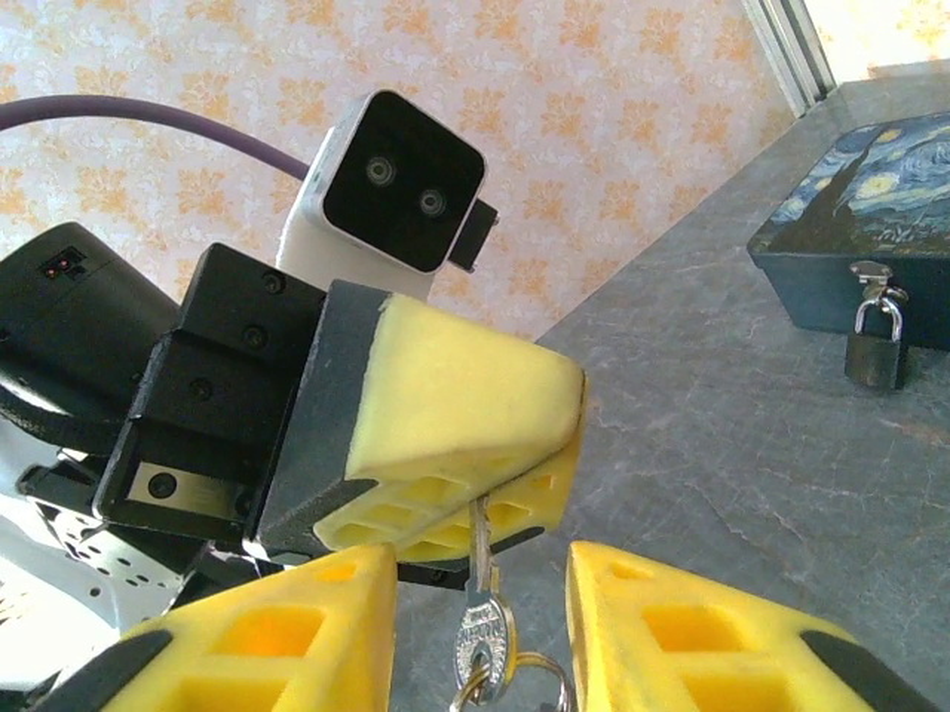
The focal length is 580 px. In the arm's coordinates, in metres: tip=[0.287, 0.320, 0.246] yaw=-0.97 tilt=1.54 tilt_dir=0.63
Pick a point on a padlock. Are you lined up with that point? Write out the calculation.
Padlock: pixel (876, 359)
Where the gripper would land if it went straight down: below the picture
Offset right in the picture ≈ 0.129 m
Offset up in the picture ≈ 0.218 m
Picture right, in the arm's axes = (cos(yaw), sin(yaw)) = (cos(-0.97), sin(-0.97)) = (0.565, -0.825)
Picture up, in the arm's axes = (-sin(yaw), cos(yaw)) = (0.825, 0.565)
Move = offset right * picture right + offset up * picture up = 0.129 * (0.565, -0.825) + 0.218 * (0.825, 0.565) = (0.253, 0.017) m
New position = tip + move = (0.287, 0.320) + (0.253, 0.017) = (0.540, 0.337) m
Length of the move = sqrt(0.253^2 + 0.017^2) = 0.254 m
Lined up (within 0.02 m)? 0.254 >= 0.02, so no
